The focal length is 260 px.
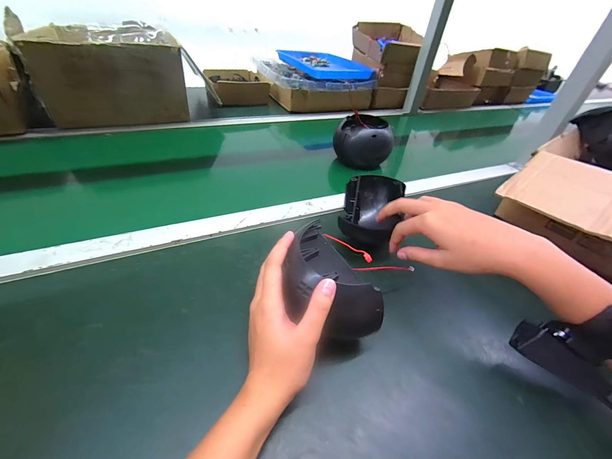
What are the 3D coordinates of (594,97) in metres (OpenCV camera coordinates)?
(1.997, -0.915, 1.816)

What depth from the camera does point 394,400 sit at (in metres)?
0.244

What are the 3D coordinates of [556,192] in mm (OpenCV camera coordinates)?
(318, -47, 333)

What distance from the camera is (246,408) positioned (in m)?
0.195

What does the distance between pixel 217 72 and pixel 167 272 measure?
2.779 feet

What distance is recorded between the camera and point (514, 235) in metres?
0.244

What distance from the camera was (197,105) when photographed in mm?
1032

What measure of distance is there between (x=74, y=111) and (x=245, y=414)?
765 millimetres

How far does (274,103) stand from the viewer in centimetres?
90.5

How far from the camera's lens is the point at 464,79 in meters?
1.048

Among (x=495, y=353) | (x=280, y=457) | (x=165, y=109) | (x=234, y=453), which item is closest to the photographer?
(x=234, y=453)

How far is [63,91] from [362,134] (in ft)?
2.160

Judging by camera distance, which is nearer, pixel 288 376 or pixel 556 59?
pixel 288 376

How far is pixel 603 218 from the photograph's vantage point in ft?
0.974

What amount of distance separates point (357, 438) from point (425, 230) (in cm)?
20.1

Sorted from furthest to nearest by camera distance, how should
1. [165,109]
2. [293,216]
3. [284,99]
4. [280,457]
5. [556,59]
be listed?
[556,59], [284,99], [165,109], [293,216], [280,457]

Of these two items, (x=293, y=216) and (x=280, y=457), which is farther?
(x=293, y=216)

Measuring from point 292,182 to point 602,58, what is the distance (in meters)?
0.778

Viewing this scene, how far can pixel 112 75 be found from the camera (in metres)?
0.588

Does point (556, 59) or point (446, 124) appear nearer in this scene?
point (446, 124)

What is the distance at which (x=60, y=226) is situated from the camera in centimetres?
69.6

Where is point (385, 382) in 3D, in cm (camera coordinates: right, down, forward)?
(7.7, 14.9, 25.4)

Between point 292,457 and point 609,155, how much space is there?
26.90 inches
